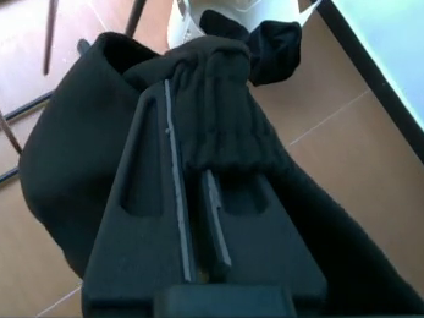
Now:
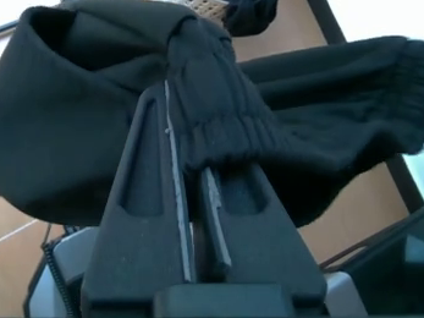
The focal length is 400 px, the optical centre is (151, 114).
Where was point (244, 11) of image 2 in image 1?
[267, 61]
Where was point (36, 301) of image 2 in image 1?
out of view
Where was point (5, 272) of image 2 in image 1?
out of view
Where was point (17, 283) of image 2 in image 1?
out of view
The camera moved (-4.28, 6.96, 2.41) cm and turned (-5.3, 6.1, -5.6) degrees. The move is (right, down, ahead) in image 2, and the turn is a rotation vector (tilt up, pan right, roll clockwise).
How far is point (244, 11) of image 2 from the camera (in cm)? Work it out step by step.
In image 1: (267, 61)
Lens distortion: small
With the camera's turn undone = (267, 61) rotated by (5.3, -6.1, 5.6) degrees = (230, 34)
Disparity in y = 34 - 11 = 23 px
Pixels from centre = 34 - 114 = -80 px
Depth = (focal length · move down - pixels from centre · move ahead) / disparity = (400 · 6.96 - (-80) · 2.41) / 23 = (2784 - (-192.8)) / 23 = 2976.8 / 23 = 129.4 cm
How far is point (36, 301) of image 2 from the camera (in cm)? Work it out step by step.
In image 1: out of view, so can't triangulate
Depth ≈ 101.0 cm
